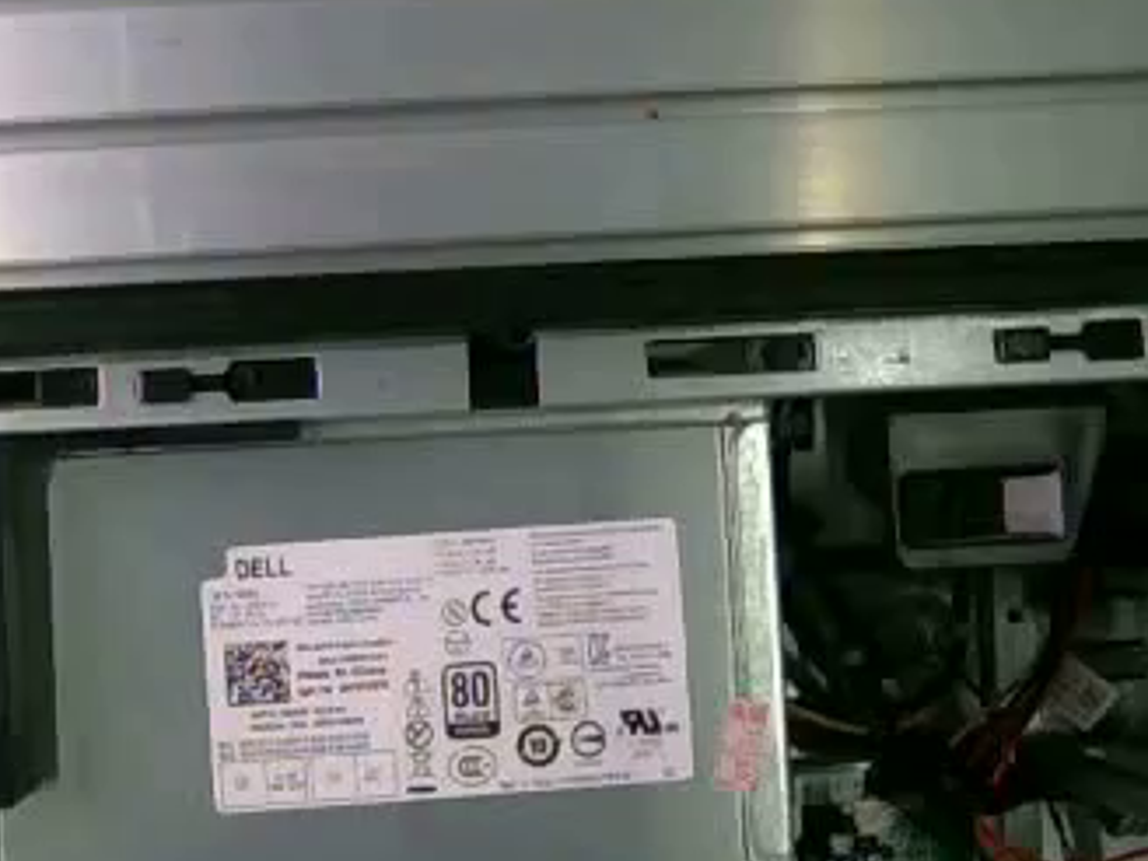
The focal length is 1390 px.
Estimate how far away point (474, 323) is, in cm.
21.3
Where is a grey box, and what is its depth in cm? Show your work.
Position in the image: (124, 841)
Edge pixels: (58, 688), (778, 647)
Size in the image = sqrt((778 - 58)^2 + (688 - 647)^2) = 721 px
Actual size: about 11.6 cm
Distance from the camera = focal length * actual size / size in the image = 1390 * 11.6 / 721 = 22.4 cm
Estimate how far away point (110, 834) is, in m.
0.220
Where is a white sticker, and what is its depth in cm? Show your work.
Position in the image: (460, 663)
Edge pixels: (209, 682), (684, 650)
Size in the image = sqrt((684 - 209)^2 + (682 - 650)^2) = 476 px
Actual size: about 7.6 cm
Distance from the camera = focal length * actual size / size in the image = 1390 * 7.6 / 476 = 22.2 cm
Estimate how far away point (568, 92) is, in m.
0.387
